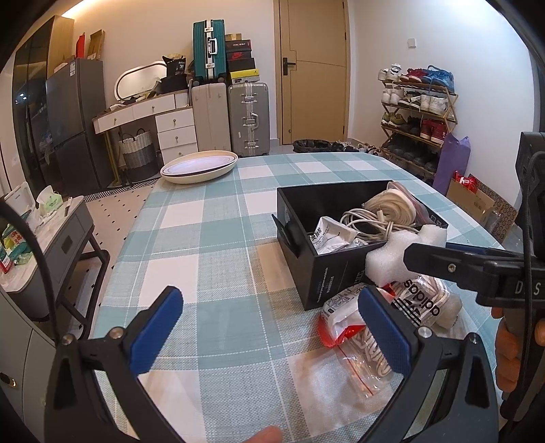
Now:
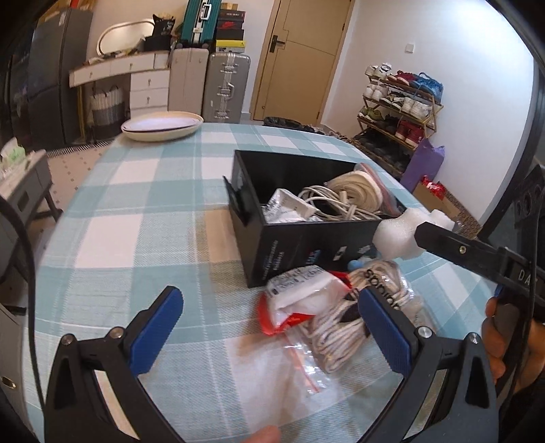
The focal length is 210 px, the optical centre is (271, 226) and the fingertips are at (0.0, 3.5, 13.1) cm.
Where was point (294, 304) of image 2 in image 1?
[348, 317]
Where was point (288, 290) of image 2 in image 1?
[342, 307]
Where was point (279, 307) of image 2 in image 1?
[335, 322]
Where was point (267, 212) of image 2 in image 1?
[314, 240]
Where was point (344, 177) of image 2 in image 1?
[378, 197]
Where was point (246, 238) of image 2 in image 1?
[299, 268]
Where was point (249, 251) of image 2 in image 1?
[304, 279]
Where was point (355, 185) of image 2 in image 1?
[389, 202]
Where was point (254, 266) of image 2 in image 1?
[309, 292]
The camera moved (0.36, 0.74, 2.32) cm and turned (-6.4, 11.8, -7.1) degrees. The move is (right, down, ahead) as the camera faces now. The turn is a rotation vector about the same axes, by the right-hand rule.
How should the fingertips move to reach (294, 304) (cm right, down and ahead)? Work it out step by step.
In image 1: (348, 317)
Lens distortion: too large to triangulate
Depth by eye ≈ 12.6 cm
Right of the camera ≈ 1.5 cm
Down from the camera ≈ 4.9 cm
From the fingertips = (right, down, depth) - fingertips = (1.5, 4.9, 12.6) - (0.0, 3.5, 13.1) = (1.5, 1.4, -0.5) cm
Between the fingers? maybe
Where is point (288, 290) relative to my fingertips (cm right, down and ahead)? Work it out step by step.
In image 1: (342, 307)
Lens distortion: small
With the camera's turn undone = (342, 307) rotated by (6.4, -11.8, 7.1) degrees = (287, 283)
Shift in y = 283 - 290 = -7 px, too small to triangulate
Depth by eye ≈ 13.2 cm
Right of the camera ≈ 1.1 cm
Down from the camera ≈ 4.2 cm
From the fingertips = (right, down, depth) - fingertips = (1.1, 4.2, 13.2) - (0.0, 3.5, 13.1) = (1.1, 0.7, 0.1) cm
Between the fingers? yes
